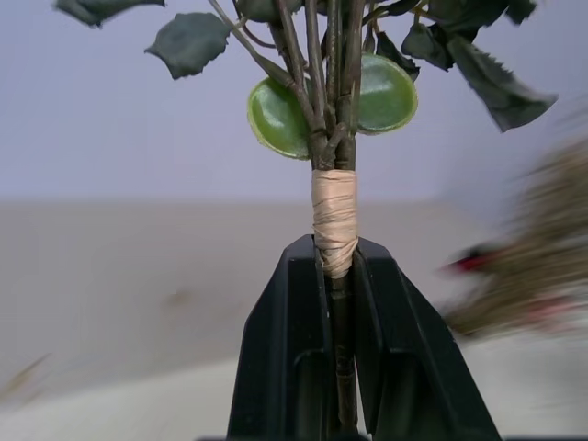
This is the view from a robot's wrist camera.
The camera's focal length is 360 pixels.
Question: Assess if the surface at 341,309 is at a larger distance from the camera than the surface at 50,383.
Answer: No.

Question: How far is the surface at 375,126 from me, looking through this camera?
Answer: Around 9.8 centimeters.

Question: What's the range from the camera to the surface at 320,311?
Answer: Around 6.6 centimeters.

